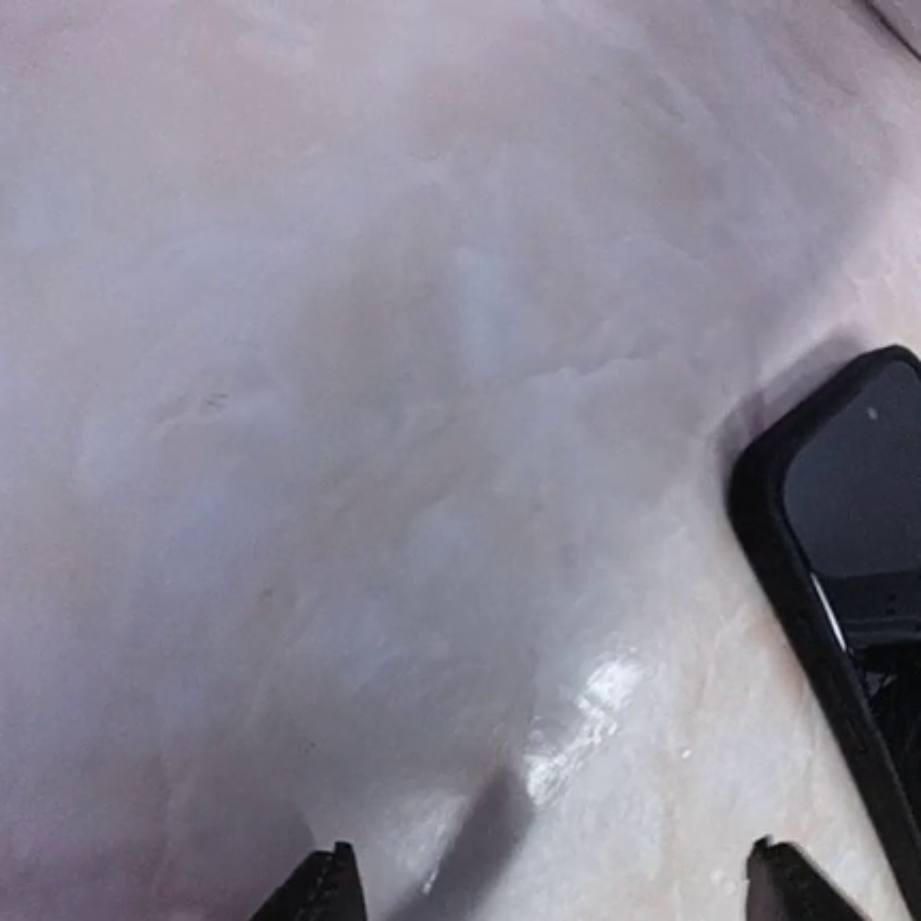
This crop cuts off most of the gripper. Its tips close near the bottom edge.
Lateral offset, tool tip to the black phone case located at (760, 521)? right 4.2 cm
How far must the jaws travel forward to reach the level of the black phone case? 6.5 cm
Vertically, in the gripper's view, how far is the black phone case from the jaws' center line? up 2.3 cm
